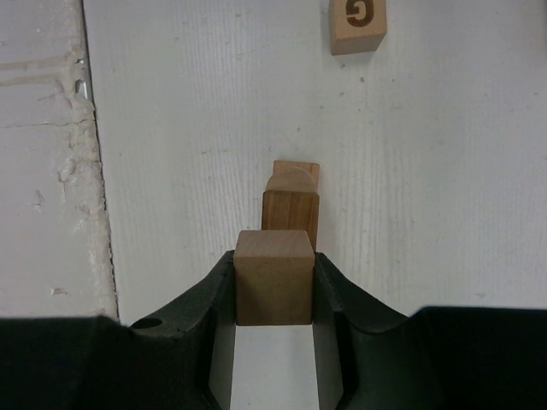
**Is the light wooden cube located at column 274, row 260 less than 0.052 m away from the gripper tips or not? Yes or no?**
Yes

